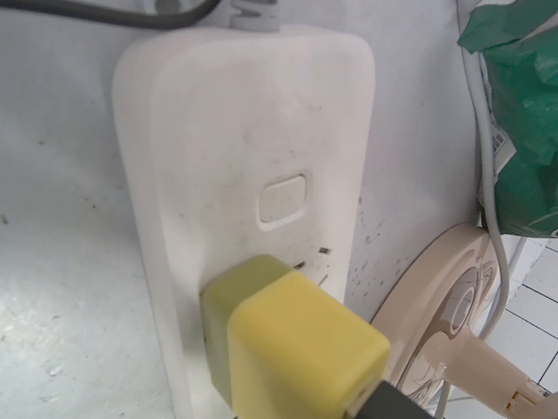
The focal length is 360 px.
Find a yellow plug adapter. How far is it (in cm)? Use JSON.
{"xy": [297, 357], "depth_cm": 8.1}
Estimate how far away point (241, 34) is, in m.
0.088
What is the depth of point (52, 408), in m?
0.115
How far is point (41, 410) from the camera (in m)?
0.113
